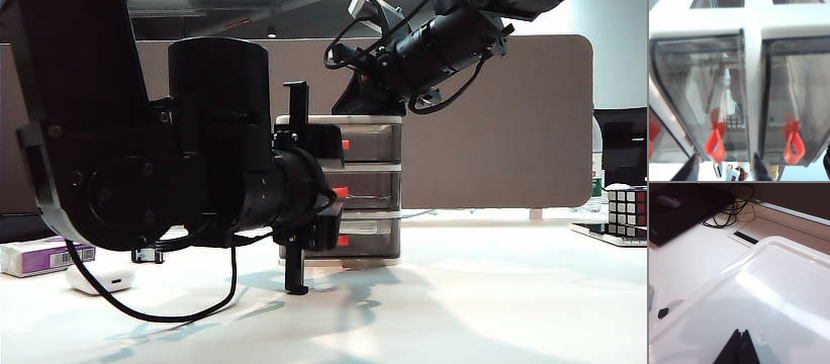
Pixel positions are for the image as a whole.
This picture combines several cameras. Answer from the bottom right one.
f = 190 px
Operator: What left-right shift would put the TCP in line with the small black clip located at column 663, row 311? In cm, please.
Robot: 15.7 left
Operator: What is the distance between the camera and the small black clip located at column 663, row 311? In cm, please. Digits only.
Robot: 31.6
